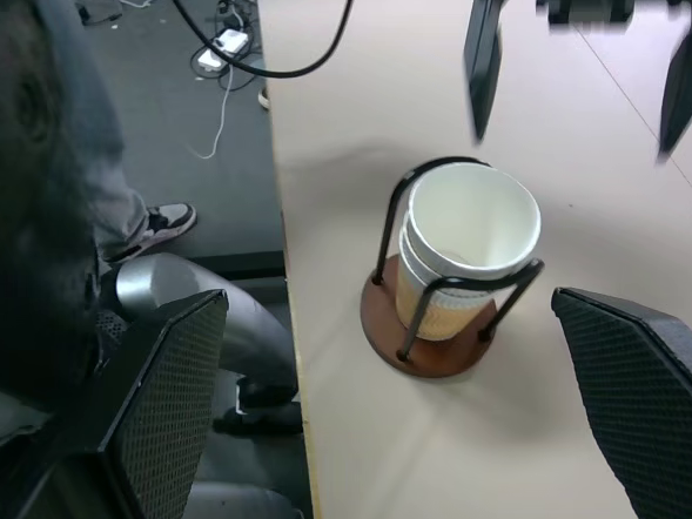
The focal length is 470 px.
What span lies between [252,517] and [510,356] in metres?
0.31

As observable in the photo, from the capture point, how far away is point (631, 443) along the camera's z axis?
3.03 inches

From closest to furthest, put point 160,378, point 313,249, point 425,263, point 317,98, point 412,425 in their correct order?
point 160,378 < point 425,263 < point 412,425 < point 313,249 < point 317,98

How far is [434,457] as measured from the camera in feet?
1.01

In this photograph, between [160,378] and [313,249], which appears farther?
[313,249]

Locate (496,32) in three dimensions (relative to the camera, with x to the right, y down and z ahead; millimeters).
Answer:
(70, -105, 213)

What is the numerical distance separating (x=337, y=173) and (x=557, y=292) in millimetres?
345

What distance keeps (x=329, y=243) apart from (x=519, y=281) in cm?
18.6

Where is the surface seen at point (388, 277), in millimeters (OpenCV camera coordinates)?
(33, 14, 365)

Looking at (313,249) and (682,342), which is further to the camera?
(313,249)

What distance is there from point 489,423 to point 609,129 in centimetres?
34.2

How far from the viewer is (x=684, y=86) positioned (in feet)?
0.63

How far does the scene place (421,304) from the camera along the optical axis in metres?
0.26

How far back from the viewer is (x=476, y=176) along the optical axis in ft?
0.88

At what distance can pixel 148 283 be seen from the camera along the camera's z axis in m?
0.45

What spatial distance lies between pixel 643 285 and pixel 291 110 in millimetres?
358

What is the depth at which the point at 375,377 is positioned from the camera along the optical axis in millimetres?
334

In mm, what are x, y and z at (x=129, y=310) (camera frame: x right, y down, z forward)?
(-207, 49, 444)

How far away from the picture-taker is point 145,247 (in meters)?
1.26

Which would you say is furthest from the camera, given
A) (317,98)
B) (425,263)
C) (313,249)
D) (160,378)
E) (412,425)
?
(317,98)

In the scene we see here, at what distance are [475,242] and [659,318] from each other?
0.713 feet

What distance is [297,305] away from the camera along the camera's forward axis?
0.36 m
